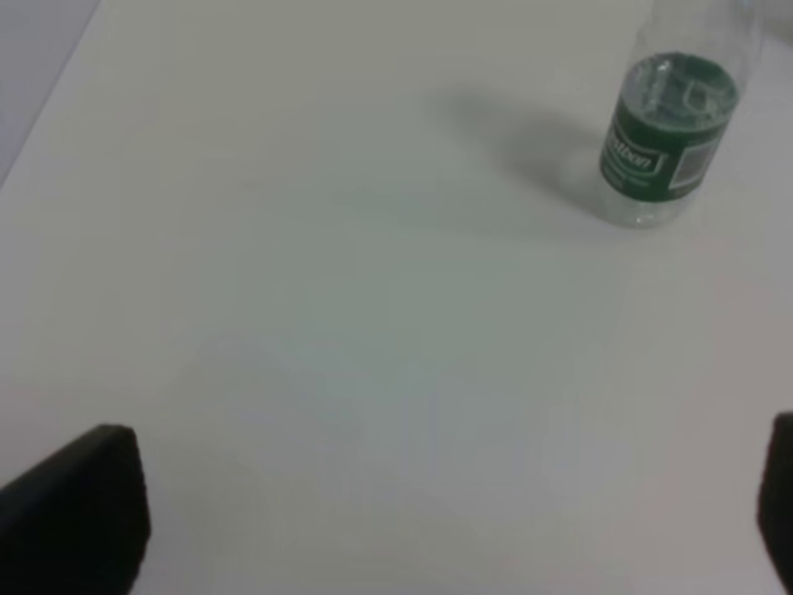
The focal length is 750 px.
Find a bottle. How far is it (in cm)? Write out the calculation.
Position in the image: (698, 46)
Endpoints: (620, 90), (728, 124)
Size in the image = √((728 − 620)² + (124 − 90)²) = 113 px
Real size ≈ 5.7 cm
Distance from the camera = focal length × real size / size in the image = 750 × 5.7 / 113 = 37.8 cm
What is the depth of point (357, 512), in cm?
35.8
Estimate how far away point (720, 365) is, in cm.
40.9
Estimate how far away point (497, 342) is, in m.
0.416
